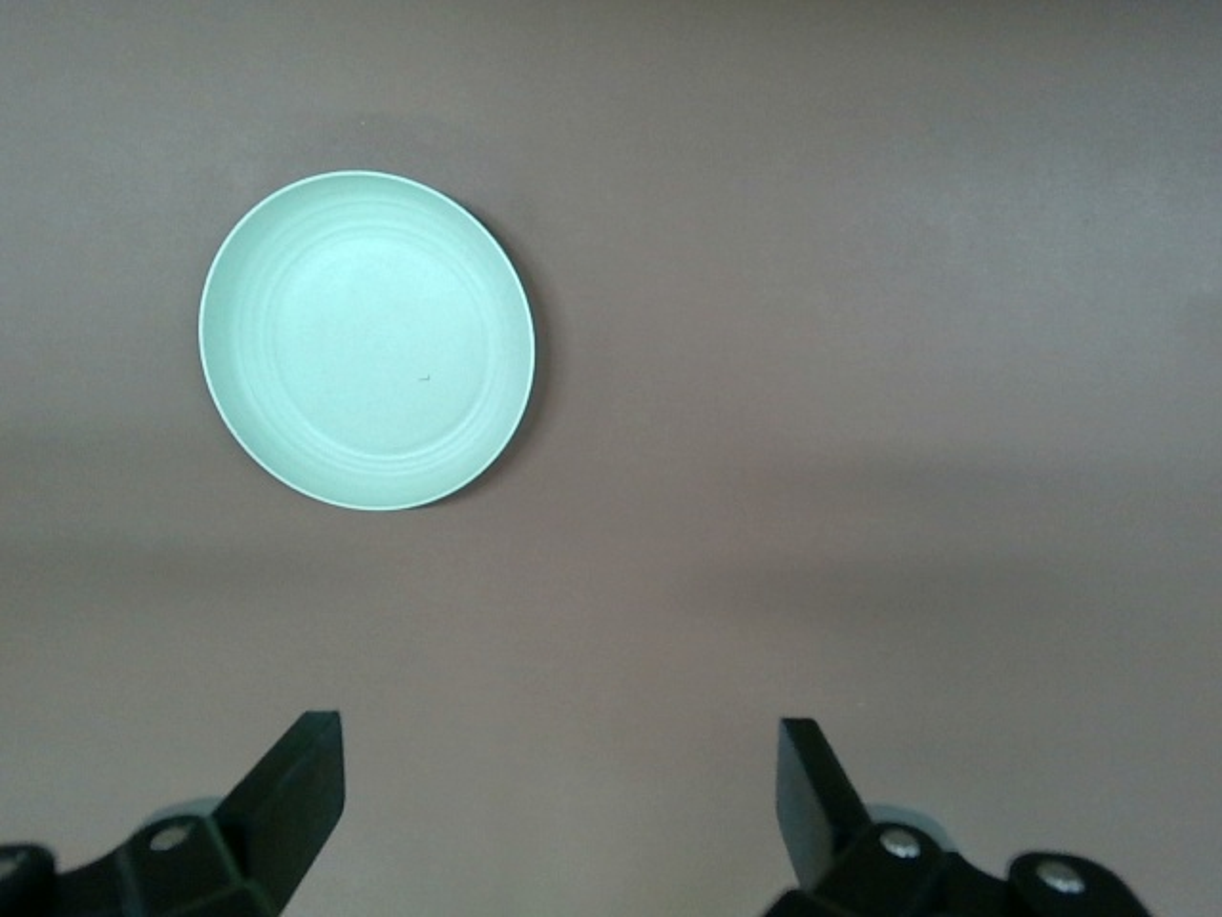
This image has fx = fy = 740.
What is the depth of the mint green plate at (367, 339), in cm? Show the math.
Real size ≈ 22.7 cm
Edges: (366, 172), (366, 509)
Apparent size = 509 − 172 = 337 px
Distance = focal length × real size / apparent size = 740 × 22.7 / 337 = 49.8 cm
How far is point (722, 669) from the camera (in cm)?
56.4
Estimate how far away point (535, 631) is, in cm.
56.0
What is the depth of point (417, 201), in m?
0.483
